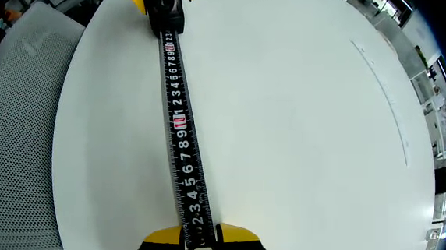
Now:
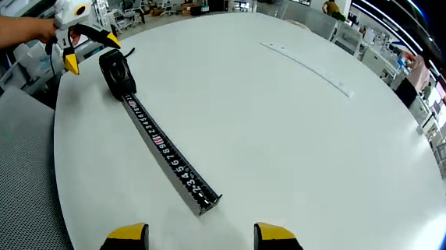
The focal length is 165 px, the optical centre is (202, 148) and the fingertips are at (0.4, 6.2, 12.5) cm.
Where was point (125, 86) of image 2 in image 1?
[170, 21]
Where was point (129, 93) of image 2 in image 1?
[172, 31]
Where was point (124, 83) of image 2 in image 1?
[169, 17]
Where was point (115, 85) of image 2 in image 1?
[155, 15]
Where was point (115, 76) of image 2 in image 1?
[157, 5]
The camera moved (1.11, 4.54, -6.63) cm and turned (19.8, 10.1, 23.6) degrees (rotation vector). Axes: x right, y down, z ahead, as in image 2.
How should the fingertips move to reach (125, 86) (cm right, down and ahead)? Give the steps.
In image 1: (170, 21)
Lens distortion: too large to triangulate
Depth by eye ≈ 25.3 cm
Right of the camera ≈ -13.4 cm
Down from the camera ≈ -11.0 cm
Offset = (right, down, depth) - fingertips = (-13.4, -11.0, 25.3) - (0.4, 6.2, 12.5) = (-13.8, -17.2, 12.8) cm
If I closed now, would that point be between the fingertips? no
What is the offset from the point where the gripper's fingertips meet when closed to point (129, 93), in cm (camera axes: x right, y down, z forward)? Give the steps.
In image 1: (172, 31)
Lens distortion: too large to triangulate
Depth by eye ≈ 26.3 cm
Right of the camera ≈ -12.9 cm
Down from the camera ≈ -9.9 cm
Offset = (right, down, depth) - fingertips = (-12.9, -9.9, 26.3) - (0.4, 6.2, 12.5) = (-13.3, -16.1, 13.8) cm
If I closed now, would that point be between the fingertips? no
